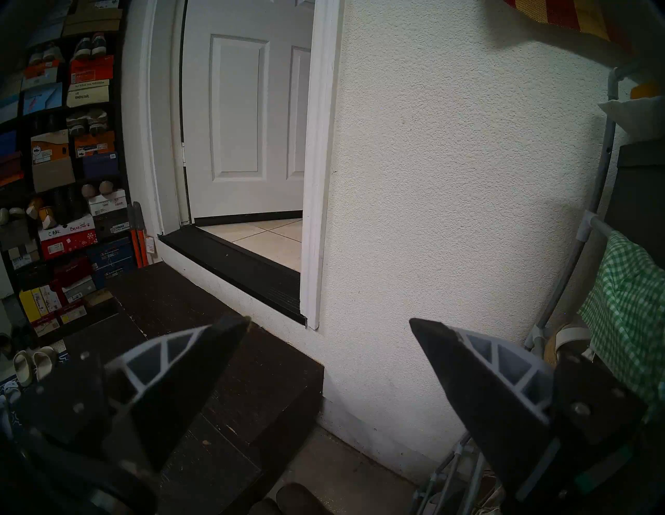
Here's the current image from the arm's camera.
What's the camera's distance to the doorway at [249, 143]? In centimetres, please. Return JSON.
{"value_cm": 110.1}
What's the camera's distance to the dark step at [267, 377]? In centimetres, please. Return JSON.
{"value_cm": 63.7}
What's the camera's distance to point [204, 228]? In centimetres, please. Return JSON.
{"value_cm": 113.6}
What's the camera's distance to point [137, 98]? In centimetres, please. Return JSON.
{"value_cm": 83.8}
What's the camera's distance to point [209, 161]? In centimetres, please. Return JSON.
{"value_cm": 105.2}
What's the camera's distance to point [435, 174]? In centimetres, please. Return JSON.
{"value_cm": 38.2}
